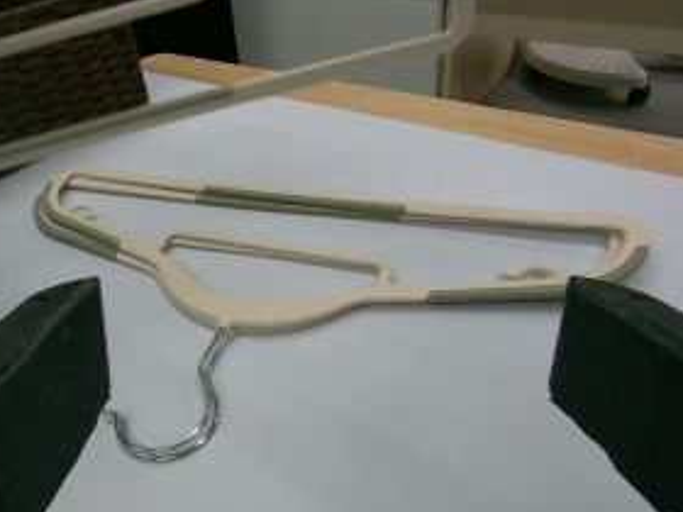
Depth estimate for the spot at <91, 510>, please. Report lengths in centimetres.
roughly 21.1 cm
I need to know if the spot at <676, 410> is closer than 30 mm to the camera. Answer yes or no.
no
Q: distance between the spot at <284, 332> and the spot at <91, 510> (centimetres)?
roughly 12.4 cm
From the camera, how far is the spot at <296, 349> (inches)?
roughly 10.8 in
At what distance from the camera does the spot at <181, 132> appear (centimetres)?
roughly 47.7 cm
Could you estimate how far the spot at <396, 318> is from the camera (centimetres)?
roughly 29.0 cm
